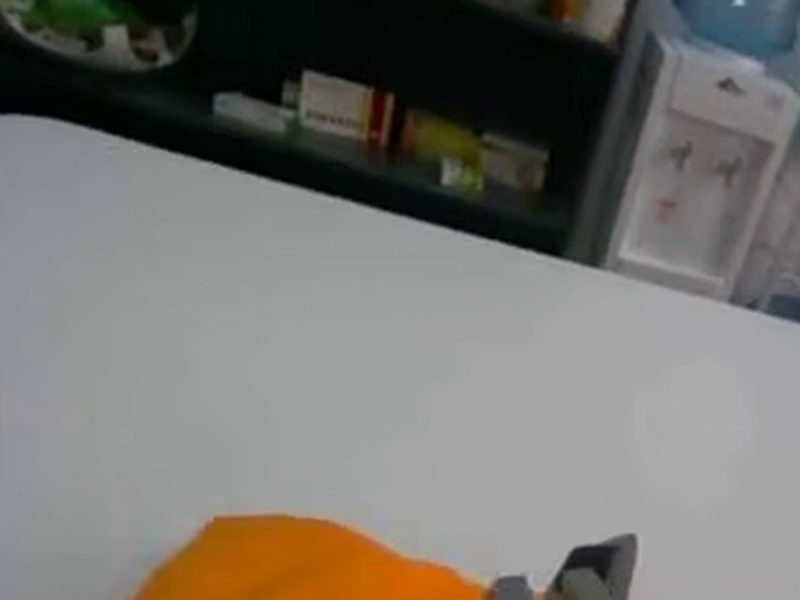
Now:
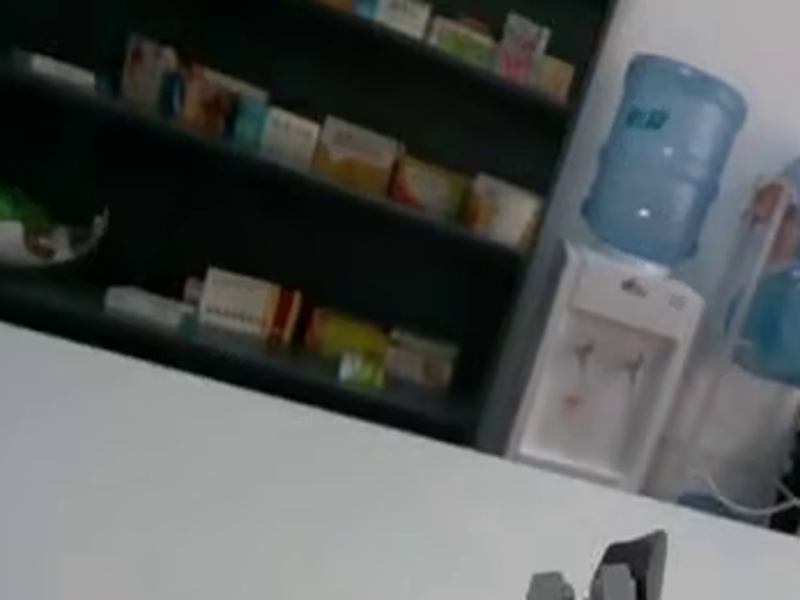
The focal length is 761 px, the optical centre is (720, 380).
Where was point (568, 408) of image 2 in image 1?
[665, 211]
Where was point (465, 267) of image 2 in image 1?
[552, 63]
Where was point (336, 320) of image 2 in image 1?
[430, 122]
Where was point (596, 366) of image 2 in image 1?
[693, 169]
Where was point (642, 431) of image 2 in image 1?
[737, 236]
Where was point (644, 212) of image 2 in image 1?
[741, 1]
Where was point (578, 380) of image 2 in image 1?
[674, 184]
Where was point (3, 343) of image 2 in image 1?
[230, 187]
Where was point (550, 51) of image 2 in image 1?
out of view
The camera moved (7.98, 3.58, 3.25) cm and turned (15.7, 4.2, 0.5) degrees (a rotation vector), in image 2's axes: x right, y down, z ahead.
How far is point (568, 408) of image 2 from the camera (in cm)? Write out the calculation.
In image 1: (665, 211)
Lens distortion: small
Without the rotation = (665, 211) rotated by (-15.7, -4.2, -0.5) degrees = (609, 423)
Parallax in x = 609 - 568 = 41 px
Pixels from centre = 609 - 720 = -111 px
Depth = (focal length * move right - pixels from centre * move ahead) / parallax = (761 * 7.98 - (-111) * 3.25) / 41 = (6072.78 - (-360.75)) / 41 = 6433.53 / 41 = 156.9 cm
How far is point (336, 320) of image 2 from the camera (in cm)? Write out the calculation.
In image 1: (430, 122)
Lens distortion: small
Without the rotation = (430, 122) rotated by (-15.7, -4.2, -0.5) degrees = (380, 338)
Parallax in x = 380 - 336 = 44 px
Pixels from centre = 380 - 720 = -340 px
Depth = (focal length * move right - pixels from centre * move ahead) / parallax = (761 * 7.98 - (-340) * 3.25) / 44 = (6072.78 - (-1105)) / 44 = 7177.78 / 44 = 163.1 cm
